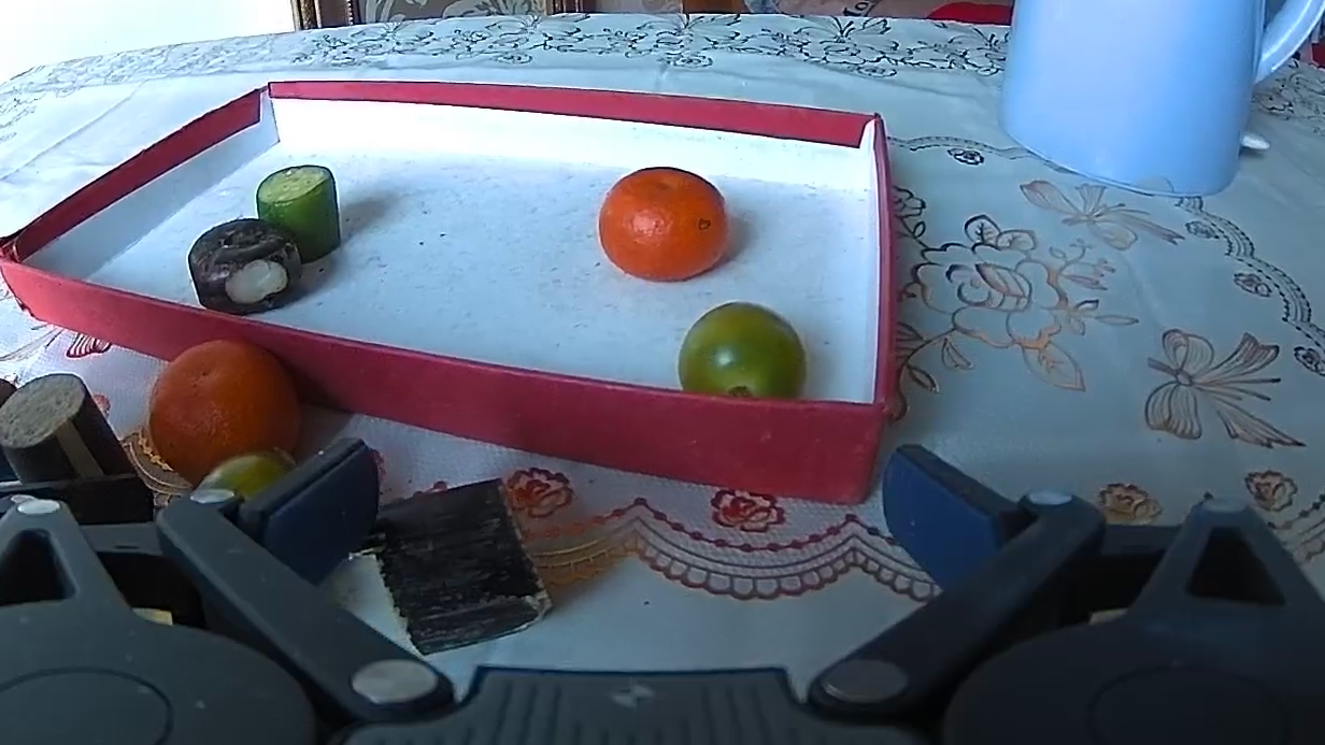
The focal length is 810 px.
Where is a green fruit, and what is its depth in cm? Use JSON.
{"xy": [740, 348], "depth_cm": 20.0}
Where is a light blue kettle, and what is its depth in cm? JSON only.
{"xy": [1140, 48], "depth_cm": 32.7}
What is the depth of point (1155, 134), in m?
0.337
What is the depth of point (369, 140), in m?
0.393
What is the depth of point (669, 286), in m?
0.275
